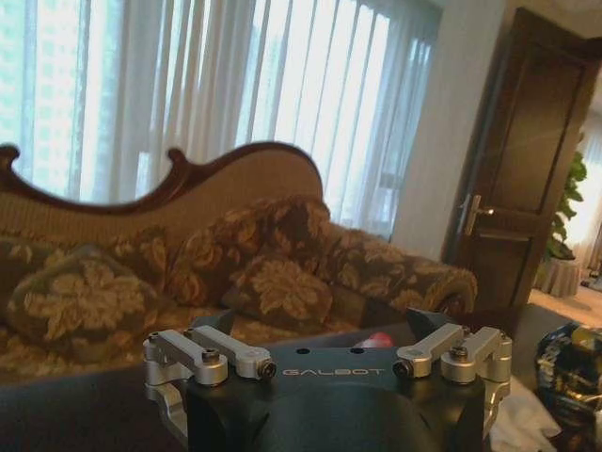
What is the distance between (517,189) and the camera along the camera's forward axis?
7.341 ft

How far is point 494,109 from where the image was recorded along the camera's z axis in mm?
2027

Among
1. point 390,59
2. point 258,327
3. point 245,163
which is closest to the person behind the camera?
point 258,327

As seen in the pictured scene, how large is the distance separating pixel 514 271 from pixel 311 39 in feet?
6.690

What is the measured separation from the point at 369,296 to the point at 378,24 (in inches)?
86.58

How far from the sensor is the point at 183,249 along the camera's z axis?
4.599 feet

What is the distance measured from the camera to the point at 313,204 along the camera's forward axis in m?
1.670

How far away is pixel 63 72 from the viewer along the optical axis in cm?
173.0

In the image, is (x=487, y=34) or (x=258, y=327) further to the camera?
(x=487, y=34)

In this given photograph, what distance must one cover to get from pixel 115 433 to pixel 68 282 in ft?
3.120

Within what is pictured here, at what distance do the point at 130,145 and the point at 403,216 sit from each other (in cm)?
175.4

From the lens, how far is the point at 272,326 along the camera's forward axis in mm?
1292

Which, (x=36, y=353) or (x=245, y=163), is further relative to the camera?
(x=245, y=163)

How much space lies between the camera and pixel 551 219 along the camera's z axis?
242.1 centimetres

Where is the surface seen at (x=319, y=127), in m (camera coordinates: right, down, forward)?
(0.131, -0.723, 2.640)

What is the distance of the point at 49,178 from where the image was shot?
180.4 centimetres

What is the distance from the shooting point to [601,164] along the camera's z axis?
3.711 m

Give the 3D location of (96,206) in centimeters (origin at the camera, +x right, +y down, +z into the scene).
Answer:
(-78.0, -8.5, 140.5)

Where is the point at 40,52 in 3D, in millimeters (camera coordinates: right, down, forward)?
(-1174, -798, 1665)

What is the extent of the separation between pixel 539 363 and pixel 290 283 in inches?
39.97

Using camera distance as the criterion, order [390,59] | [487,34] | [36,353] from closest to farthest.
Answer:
1. [36,353]
2. [487,34]
3. [390,59]

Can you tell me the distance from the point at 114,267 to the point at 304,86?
1818 mm
